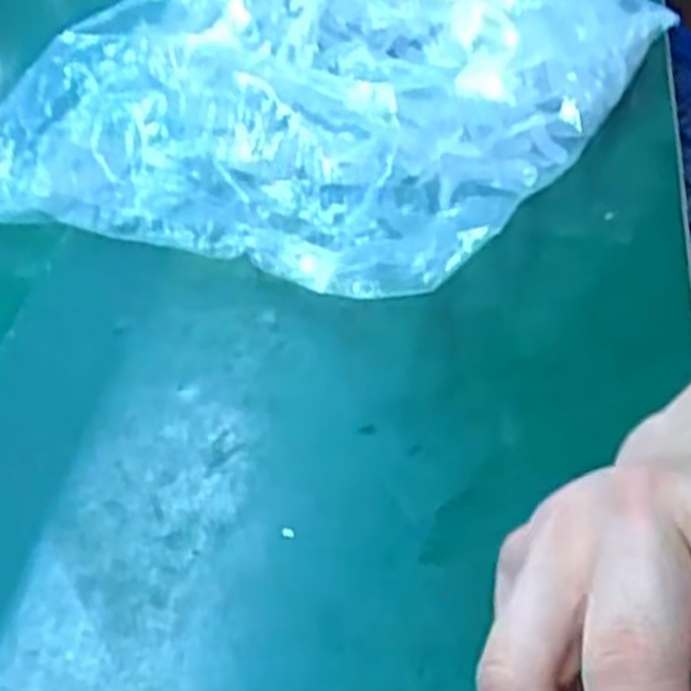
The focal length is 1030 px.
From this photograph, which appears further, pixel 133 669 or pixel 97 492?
pixel 97 492

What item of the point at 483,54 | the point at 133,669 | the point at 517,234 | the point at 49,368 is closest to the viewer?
the point at 133,669

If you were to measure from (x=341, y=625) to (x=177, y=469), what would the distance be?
9.5 centimetres

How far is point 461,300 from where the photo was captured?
0.466m

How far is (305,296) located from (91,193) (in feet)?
0.432

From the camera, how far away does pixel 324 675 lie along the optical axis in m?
0.336

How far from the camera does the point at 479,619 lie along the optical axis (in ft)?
1.143

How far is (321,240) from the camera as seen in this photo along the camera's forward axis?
49.0 cm

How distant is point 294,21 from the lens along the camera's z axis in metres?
0.626

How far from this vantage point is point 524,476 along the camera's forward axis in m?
0.393

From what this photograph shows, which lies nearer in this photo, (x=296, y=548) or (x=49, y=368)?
(x=296, y=548)

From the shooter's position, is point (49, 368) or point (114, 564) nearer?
point (114, 564)

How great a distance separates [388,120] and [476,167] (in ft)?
0.168

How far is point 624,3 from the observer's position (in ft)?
2.116

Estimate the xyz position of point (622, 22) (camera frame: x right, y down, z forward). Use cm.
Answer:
(16.9, -19.6, 63.2)

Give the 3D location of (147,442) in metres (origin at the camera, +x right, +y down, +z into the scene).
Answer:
(-0.078, 0.039, 0.411)

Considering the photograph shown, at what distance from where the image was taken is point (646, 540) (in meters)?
0.214

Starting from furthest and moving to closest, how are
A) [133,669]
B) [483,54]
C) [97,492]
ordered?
[483,54], [97,492], [133,669]

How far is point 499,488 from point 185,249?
0.192m

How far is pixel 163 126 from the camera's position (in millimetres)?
526

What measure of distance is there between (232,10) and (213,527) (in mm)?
360

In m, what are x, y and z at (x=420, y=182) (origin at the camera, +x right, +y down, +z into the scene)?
(0.038, -0.082, 0.527)

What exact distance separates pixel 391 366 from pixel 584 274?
116 mm
